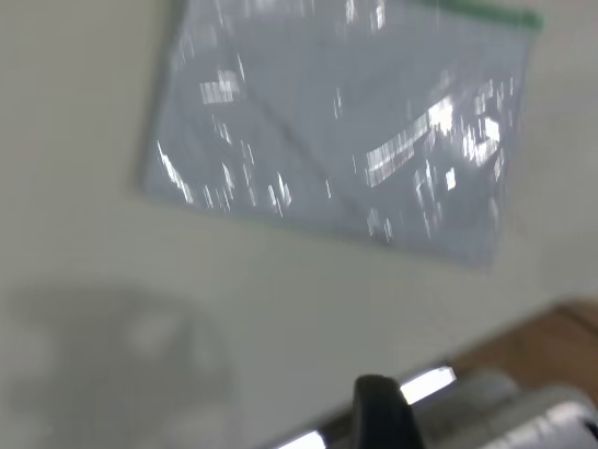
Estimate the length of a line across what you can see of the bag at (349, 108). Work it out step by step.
Actual size ≈ 30.9 cm
Endpoints: (160, 70), (512, 141)
Apparent size = sqrt((512 - 160)^2 + (141 - 70)^2) = 359 px
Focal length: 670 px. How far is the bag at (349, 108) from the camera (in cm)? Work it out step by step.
Depth = focal length * actual size / apparent size = 670 * 30.9 / 359 = 57.7 cm
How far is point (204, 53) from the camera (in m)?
0.55
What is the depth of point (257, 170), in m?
0.55
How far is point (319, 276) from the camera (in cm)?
56.1
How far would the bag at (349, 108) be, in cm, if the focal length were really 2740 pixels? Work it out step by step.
Depth = focal length * actual size / apparent size = 2740 * 30.9 / 359 = 235.8 cm
